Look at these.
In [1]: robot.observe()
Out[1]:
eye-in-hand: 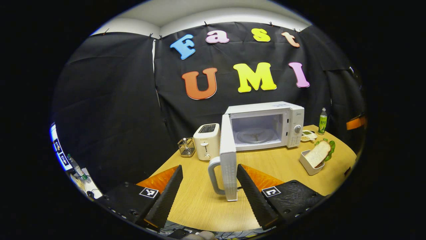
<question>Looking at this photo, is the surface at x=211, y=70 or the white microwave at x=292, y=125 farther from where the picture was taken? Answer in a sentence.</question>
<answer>The surface at x=211, y=70 is farther.</answer>
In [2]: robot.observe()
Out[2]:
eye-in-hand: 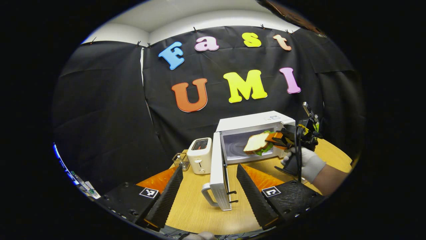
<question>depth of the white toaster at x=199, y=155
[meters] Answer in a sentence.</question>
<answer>I'd say 0.470m.</answer>
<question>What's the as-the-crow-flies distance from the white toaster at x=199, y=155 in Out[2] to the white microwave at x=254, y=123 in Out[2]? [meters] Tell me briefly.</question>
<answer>About 0.314m.</answer>
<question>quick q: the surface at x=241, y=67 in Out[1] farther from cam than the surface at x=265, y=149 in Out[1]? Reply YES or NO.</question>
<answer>YES.</answer>
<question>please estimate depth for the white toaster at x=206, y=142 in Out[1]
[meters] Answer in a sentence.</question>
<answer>That's 0.472m.</answer>
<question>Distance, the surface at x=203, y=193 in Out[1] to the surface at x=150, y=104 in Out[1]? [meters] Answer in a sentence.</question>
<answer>The distance is about 0.787m.</answer>
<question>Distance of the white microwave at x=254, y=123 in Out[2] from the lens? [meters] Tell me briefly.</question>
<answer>Maybe 0.486m.</answer>
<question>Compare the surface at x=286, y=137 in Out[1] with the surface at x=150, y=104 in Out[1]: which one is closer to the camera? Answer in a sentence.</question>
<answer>The surface at x=286, y=137 in Out[1] is the nearer one.</answer>
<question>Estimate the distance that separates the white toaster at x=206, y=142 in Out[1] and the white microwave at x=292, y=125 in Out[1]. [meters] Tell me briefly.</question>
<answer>Best guess: 0.418m.</answer>
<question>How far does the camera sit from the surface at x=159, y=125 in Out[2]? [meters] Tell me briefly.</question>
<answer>0.855m or so.</answer>
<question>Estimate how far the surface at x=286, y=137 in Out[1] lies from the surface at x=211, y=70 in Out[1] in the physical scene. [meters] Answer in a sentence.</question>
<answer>I'd say 0.776m.</answer>
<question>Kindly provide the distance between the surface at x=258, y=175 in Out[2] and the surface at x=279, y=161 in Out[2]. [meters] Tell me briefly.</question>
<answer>About 0.492m, straight-line.</answer>
